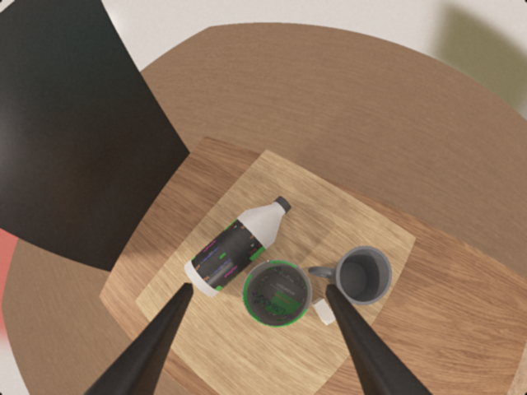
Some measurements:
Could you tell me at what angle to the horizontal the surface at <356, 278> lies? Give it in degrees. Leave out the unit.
0
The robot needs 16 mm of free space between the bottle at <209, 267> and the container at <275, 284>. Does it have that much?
Yep
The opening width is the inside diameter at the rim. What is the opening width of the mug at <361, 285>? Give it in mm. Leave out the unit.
71
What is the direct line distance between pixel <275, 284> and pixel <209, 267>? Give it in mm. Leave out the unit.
112
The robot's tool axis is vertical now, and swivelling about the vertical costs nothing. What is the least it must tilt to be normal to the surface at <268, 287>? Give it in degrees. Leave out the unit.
0
